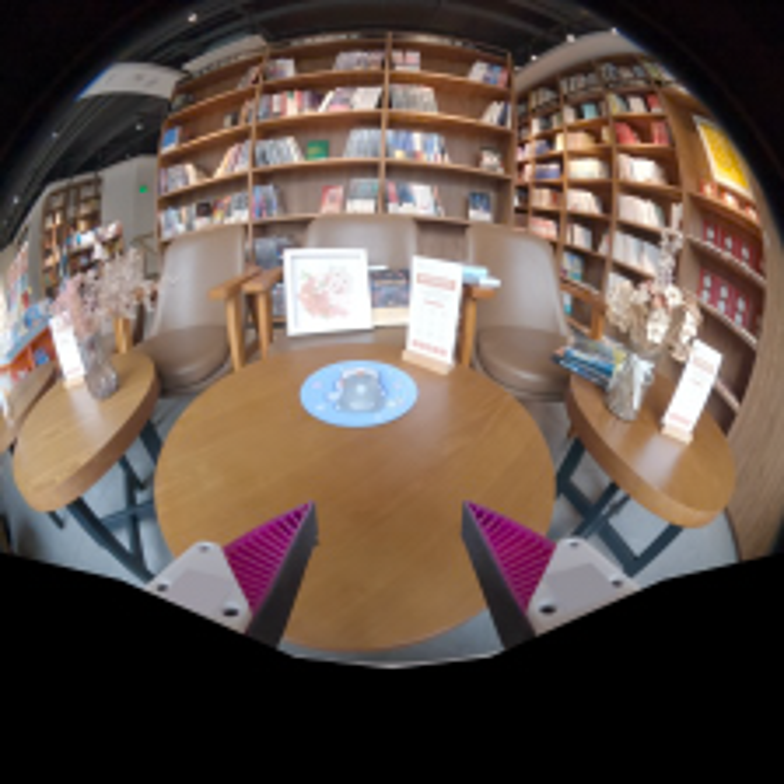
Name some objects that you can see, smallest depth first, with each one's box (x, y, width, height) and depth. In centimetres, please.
1. glass vase: [606, 346, 56, 74], 45.3 cm
2. blue round mat: [301, 360, 115, 67], 54.9 cm
3. white sign with wooden base: [402, 256, 60, 118], 59.4 cm
4. white picture frame: [284, 248, 90, 88], 96.5 cm
5. brown leather chair: [136, 224, 120, 172], 98.1 cm
6. book: [368, 270, 42, 56], 104.6 cm
7. brown leather chair: [245, 214, 171, 140], 108.8 cm
8. brown leather chair: [466, 224, 104, 178], 112.9 cm
9. book: [304, 140, 25, 21], 154.5 cm
10. book: [469, 192, 25, 28], 179.0 cm
11. book: [318, 186, 25, 28], 181.4 cm

